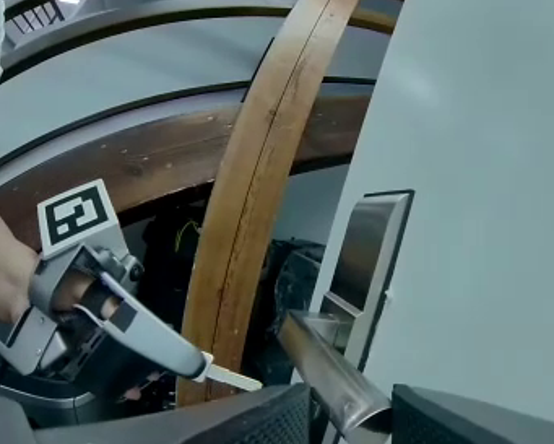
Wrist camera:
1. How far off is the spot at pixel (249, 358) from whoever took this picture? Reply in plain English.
That's 121.6 cm.
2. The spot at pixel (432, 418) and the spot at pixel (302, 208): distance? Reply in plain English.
Somewhere around 183.9 cm.
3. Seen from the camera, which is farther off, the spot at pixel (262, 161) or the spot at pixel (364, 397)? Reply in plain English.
The more distant is the spot at pixel (262, 161).
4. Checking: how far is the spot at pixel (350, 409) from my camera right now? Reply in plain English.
8.5 cm.
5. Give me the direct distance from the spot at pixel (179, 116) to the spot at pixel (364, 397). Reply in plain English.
About 75.8 cm, straight-line.
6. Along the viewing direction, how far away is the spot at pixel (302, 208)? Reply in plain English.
It's about 188.0 cm away.
